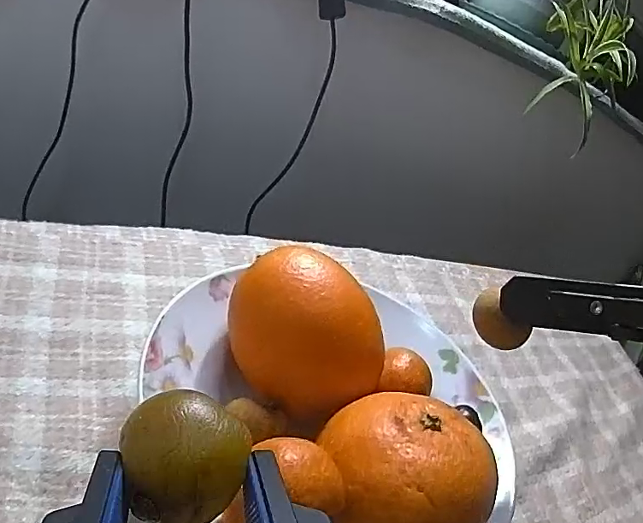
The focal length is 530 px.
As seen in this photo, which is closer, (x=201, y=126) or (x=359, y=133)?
(x=201, y=126)

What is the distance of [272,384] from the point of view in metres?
0.206

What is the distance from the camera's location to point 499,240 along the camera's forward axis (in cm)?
64.7

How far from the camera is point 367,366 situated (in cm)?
21.2

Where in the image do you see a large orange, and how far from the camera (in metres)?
(304, 328), 0.202 metres

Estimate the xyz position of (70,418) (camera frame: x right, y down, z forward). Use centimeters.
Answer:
(-10.2, 6.4, 19.1)

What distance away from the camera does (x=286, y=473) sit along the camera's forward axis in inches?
5.61

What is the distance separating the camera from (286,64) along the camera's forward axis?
424mm

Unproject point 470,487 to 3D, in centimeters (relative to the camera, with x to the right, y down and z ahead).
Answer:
(5.3, 7.2, 16.1)

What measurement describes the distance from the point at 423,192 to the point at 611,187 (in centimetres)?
32.9

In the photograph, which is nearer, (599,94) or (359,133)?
(359,133)

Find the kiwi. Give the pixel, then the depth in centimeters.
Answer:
(497, 319), 20.0 centimeters

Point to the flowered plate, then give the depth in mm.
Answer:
(189,319), 224 mm

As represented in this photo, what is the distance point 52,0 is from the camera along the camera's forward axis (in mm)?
324

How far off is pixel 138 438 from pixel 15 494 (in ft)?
0.317

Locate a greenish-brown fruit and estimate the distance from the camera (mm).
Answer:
[186, 460], 102 mm

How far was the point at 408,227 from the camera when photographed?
582mm

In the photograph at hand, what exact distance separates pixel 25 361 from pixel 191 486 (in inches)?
5.71

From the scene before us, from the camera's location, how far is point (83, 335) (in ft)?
0.751

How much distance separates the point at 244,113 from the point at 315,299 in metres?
0.277

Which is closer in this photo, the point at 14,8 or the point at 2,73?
the point at 14,8
